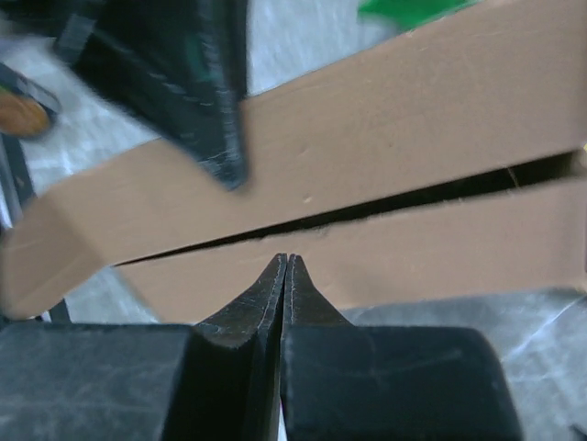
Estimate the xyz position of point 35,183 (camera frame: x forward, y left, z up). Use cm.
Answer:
(44.5, 33.1, 4.4)

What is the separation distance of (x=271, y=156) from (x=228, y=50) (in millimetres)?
46

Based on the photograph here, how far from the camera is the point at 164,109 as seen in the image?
14.6 centimetres

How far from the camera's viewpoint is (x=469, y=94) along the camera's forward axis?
12.9 centimetres

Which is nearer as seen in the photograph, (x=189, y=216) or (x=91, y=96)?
(x=189, y=216)

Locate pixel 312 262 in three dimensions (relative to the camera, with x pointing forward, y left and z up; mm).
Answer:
(192, -6, -23)

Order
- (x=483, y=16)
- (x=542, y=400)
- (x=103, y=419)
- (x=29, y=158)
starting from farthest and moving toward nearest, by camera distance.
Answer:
1. (x=29, y=158)
2. (x=542, y=400)
3. (x=483, y=16)
4. (x=103, y=419)

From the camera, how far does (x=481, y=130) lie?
0.442 ft

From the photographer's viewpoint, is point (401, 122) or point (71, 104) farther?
point (71, 104)

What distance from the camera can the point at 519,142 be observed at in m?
0.135

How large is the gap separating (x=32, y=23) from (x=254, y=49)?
1.135 feet

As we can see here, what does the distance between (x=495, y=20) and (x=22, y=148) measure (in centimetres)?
54.3

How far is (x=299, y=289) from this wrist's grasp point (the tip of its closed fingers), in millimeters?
47

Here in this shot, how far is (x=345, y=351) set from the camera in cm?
3.2

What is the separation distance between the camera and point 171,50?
5.15 inches

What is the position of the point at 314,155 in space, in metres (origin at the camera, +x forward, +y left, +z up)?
(0.154, -0.006, 0.027)

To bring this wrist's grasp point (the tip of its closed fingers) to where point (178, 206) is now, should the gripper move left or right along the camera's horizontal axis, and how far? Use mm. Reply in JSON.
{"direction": "left", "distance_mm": 57}

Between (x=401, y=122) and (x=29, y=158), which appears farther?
(x=29, y=158)

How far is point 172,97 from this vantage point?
14.2 cm

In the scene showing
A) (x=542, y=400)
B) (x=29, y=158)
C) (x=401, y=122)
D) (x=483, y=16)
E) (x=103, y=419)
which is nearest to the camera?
(x=103, y=419)

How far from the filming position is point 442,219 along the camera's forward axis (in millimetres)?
165

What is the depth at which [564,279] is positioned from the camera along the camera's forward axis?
0.170 m

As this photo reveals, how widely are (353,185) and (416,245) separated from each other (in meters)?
0.047

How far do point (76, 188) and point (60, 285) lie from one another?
0.183 ft

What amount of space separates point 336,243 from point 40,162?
0.446 metres

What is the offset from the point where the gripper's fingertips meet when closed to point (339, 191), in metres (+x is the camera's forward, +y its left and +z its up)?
(0.012, -0.023, 0.031)

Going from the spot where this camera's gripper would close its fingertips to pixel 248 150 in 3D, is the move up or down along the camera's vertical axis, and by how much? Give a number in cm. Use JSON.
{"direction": "up", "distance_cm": 4.8}
